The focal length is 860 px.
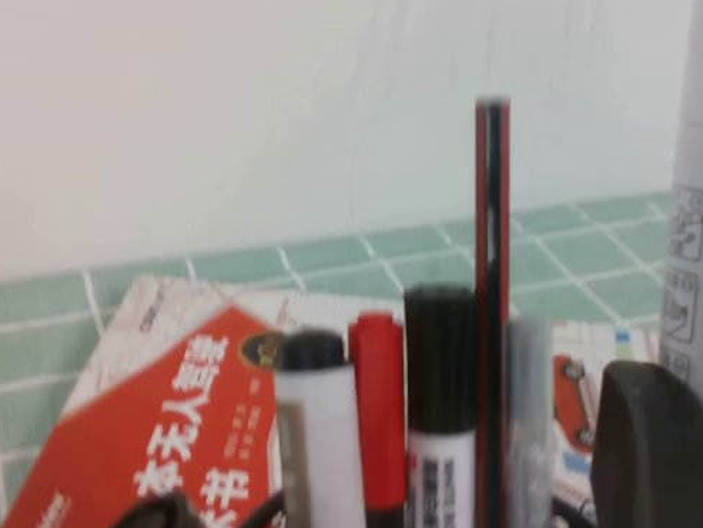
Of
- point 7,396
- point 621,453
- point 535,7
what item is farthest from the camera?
point 535,7

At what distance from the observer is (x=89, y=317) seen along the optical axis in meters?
0.391

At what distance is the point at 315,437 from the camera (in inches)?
6.48

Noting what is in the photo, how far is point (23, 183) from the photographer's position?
0.381 meters

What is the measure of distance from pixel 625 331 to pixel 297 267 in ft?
0.526

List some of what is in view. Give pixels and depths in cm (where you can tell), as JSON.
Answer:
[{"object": "red marker", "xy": [378, 408], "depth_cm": 17.1}, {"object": "black-capped marker", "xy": [442, 377]}, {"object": "thin red-and-black pencil", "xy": [491, 323], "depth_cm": 17.4}]

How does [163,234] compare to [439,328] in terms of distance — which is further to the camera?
[163,234]

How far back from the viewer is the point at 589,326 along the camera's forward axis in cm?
39.0

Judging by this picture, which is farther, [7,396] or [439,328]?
[7,396]

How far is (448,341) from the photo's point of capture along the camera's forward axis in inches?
6.68

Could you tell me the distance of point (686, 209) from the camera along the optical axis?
0.363ft

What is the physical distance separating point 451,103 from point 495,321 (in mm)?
282

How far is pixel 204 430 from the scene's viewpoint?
30.8cm

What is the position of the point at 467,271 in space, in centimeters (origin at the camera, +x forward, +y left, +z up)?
(44.3, -6.0, -0.4)

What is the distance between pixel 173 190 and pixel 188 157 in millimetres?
18

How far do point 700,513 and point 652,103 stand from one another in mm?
456

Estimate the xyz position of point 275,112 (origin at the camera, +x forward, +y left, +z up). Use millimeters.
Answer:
(406, 35, 71)

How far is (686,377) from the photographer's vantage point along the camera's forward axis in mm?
112
